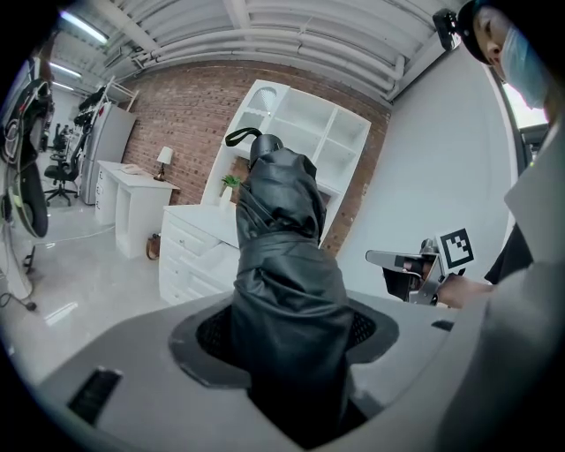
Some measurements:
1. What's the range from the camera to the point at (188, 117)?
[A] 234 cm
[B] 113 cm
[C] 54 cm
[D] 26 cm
[B] 113 cm
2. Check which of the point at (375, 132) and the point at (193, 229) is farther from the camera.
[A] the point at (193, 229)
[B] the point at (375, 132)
[B] the point at (375, 132)
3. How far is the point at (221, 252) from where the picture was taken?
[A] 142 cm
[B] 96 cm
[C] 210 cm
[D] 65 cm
[D] 65 cm
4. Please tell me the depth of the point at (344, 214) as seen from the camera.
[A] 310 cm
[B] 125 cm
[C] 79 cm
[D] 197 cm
[B] 125 cm
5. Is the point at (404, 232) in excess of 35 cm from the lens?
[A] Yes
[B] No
[A] Yes
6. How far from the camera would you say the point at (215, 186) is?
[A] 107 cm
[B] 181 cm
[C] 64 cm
[A] 107 cm
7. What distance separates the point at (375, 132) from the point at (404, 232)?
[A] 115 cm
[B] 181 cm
[A] 115 cm
